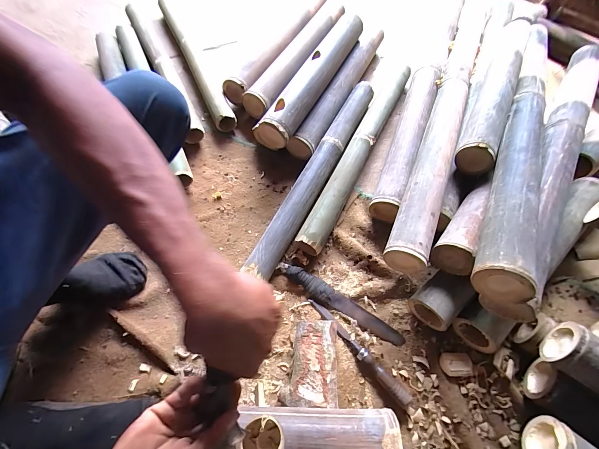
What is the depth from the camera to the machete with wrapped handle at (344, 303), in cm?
56.5
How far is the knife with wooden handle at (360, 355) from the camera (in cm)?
52.7
